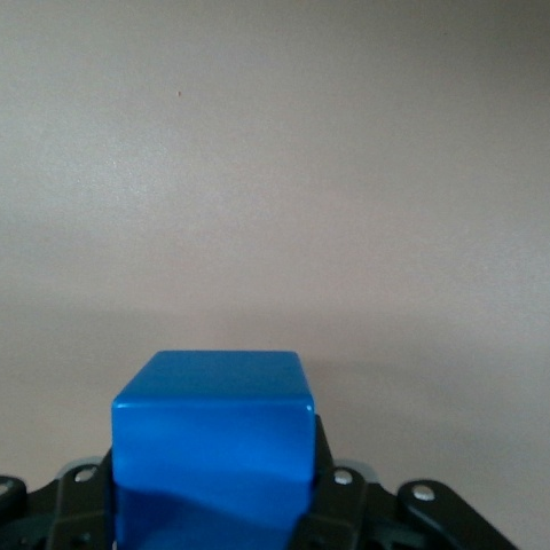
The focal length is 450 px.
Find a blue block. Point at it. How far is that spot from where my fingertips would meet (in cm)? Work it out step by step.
Where the fingertips would meet: pixel (229, 438), depth ≈ 16.4 cm
Blue block: pixel (215, 426), depth ≈ 10.7 cm
Forward = object depth − fingertip depth = 10.7 − 16.4 = -5.7 cm
Right of the fingertips ≈ 0.1 cm
Down from the fingertips ≈ -2.4 cm
Straight-line distance = √(forward² + right² + down²) = √((-5.7)² + 0.1² + (-2.4)²) = 6.2 cm
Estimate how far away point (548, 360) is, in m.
0.242
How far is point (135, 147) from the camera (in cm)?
24.7
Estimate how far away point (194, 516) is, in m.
0.108
